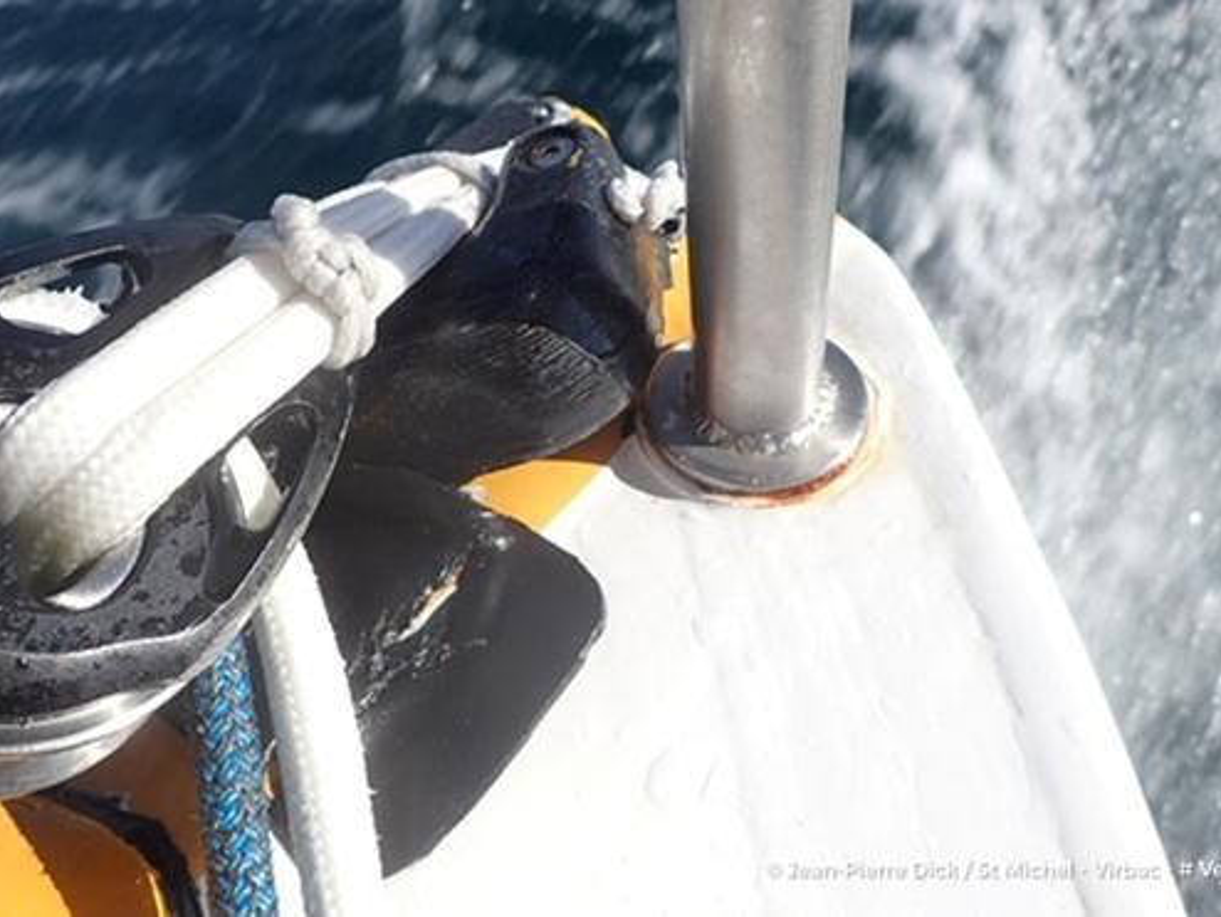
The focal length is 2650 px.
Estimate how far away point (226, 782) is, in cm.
70.3
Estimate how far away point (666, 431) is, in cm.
87.9
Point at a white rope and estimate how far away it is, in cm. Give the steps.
Pixel: (216, 359)
Endpoints: (8, 522), (498, 152)
Size in pixels = sqrt((498 - 8)^2 + (522 - 152)^2) = 614 px
Physical size ≈ 15.6 cm
Depth = focal length * physical size / size in pixels = 2650 * 15.6 / 614 = 67.3 cm
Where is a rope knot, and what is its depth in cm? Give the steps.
Pixel: (329, 273)
Endpoints: (287, 196), (369, 347)
Size in pixels = sqrt((369 - 287)^2 + (347 - 196)^2) = 172 px
Physical size ≈ 4.6 cm
Depth = focal length * physical size / size in pixels = 2650 * 4.6 / 172 = 70.9 cm
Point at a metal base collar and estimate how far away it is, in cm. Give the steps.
Pixel: (757, 451)
Endpoints: (643, 433), (866, 433)
Size in pixels = 866 - 643 = 223 px
Physical size ≈ 7.3 cm
Depth = focal length * physical size / size in pixels = 2650 * 7.3 / 223 = 86.7 cm
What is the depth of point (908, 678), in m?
0.818
